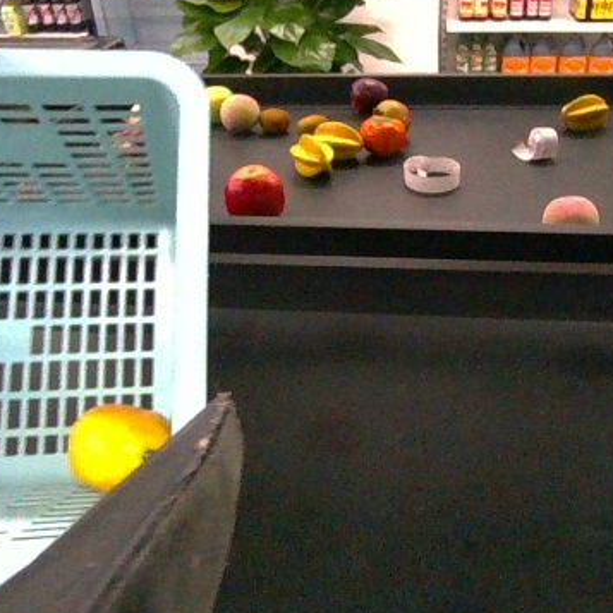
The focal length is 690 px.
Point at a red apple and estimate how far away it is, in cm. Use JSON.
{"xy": [254, 188], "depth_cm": 105.5}
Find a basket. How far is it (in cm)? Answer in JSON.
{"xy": [21, 193], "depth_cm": 48.9}
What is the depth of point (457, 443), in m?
0.681
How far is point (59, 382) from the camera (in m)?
0.523
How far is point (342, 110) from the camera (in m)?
1.545
